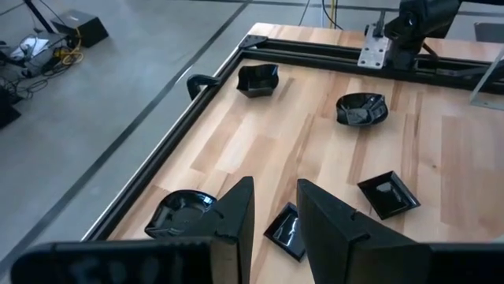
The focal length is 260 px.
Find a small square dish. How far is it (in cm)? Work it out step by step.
Position in the image: (392, 200)
Opposite edges: (376, 177), (401, 212)
Span in the image = sqrt((401 - 376)**2 + (212 - 177)**2) = 43 px
Actual span ~ 6.0 cm
Depth = focal length * actual span / span in the image = 260 * 6.0 / 43 = 36.3 cm
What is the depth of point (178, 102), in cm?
192.8
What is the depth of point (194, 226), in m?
0.07
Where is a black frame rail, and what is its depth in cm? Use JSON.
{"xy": [445, 72], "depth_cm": 50.6}
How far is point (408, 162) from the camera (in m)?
0.41
